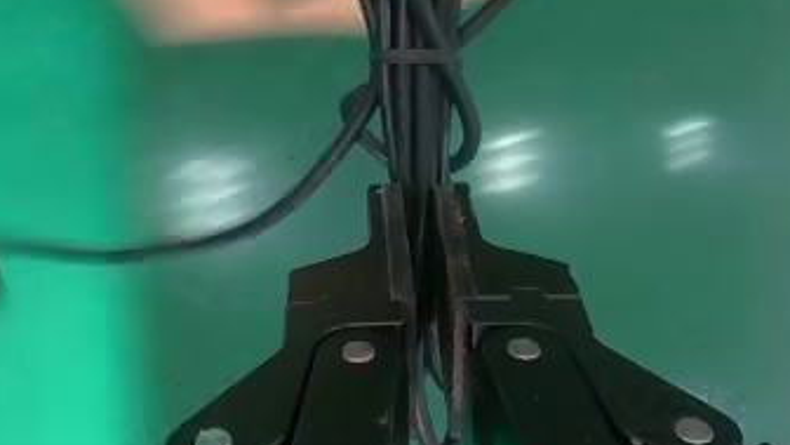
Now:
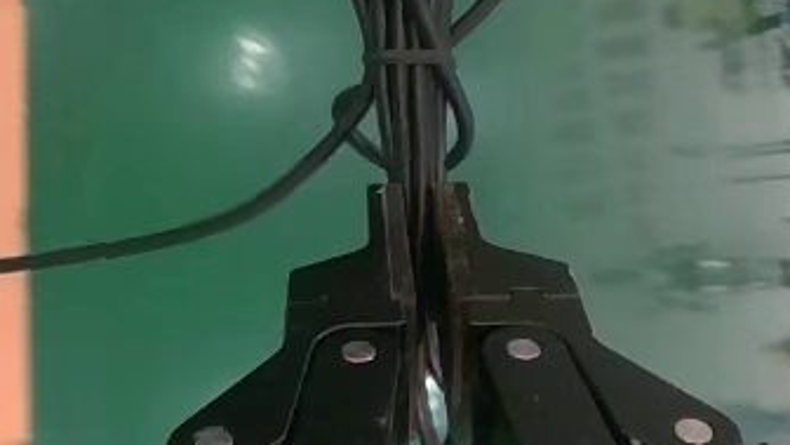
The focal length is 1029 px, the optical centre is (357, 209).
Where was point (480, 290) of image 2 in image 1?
on the gripper
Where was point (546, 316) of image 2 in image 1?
on the gripper
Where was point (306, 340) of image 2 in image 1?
on the gripper
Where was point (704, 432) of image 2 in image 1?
on the gripper
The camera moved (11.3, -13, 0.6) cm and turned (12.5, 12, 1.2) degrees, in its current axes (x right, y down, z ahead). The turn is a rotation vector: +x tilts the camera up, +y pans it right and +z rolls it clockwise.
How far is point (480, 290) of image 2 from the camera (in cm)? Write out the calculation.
Same point in image 1: it moves with the camera, so can't triangulate
Estimated depth ≈ 12.8 cm
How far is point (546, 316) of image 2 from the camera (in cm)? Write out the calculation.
Same point in image 1: it moves with the camera, so can't triangulate
Estimated depth ≈ 12.2 cm
